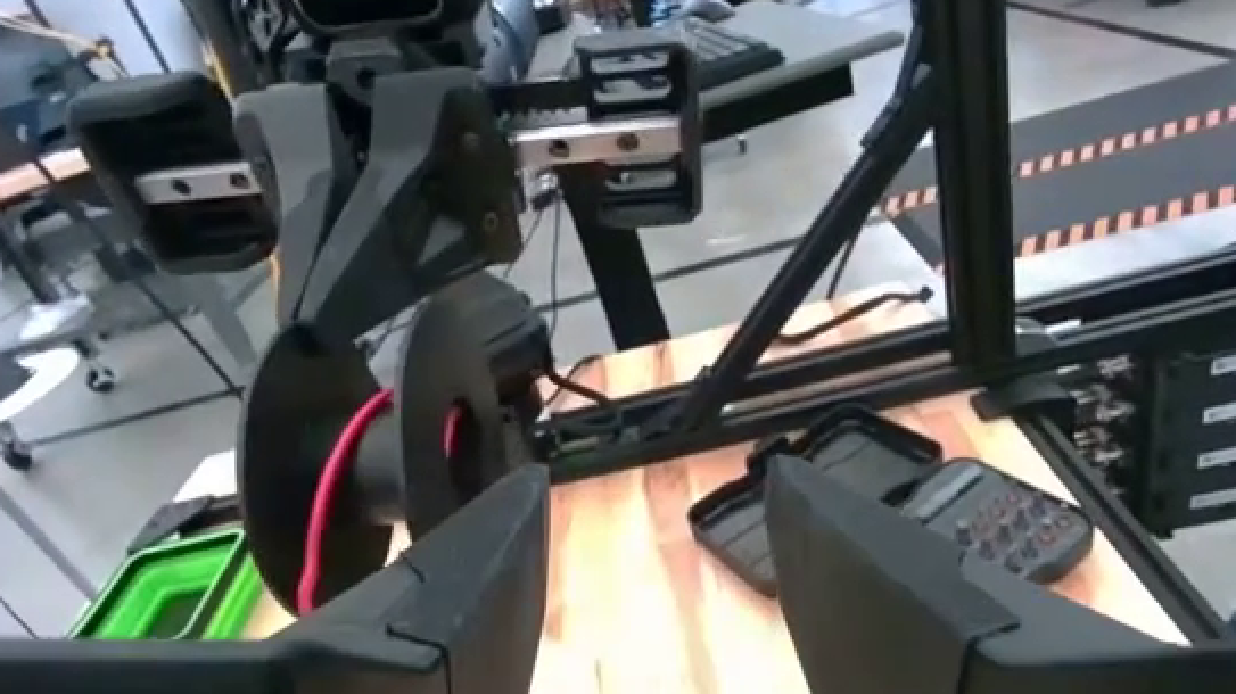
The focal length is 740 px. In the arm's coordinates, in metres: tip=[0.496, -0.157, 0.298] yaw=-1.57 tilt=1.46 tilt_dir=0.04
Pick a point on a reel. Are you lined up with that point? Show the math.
Reel: at (324, 494)
Going straight down, the gripper lands: below the image
Offset right in the image ≈ -0.067 m
Offset up in the image ≈ 0.027 m
Image right, in the arm's axes = (cos(yaw), sin(yaw)) = (cos(-1.57), sin(-1.57)) = (0.001, -1.000)
Image up, in the arm's axes = (-sin(yaw), cos(yaw)) = (1.000, 0.001)
Move = offset right × image right + offset up × image up = -0.067 × (0.001, -1.000) + 0.027 × (1.000, 0.001) = (0.027, 0.067) m
Goal = tip + move = (0.496, -0.157) + (0.027, 0.067) = (0.523, -0.090) m
Distance to move = √(0.027² + 0.067²) = 0.072 m
Lined up (within 0.02 m)? 0.072 ≥ 0.02, so no
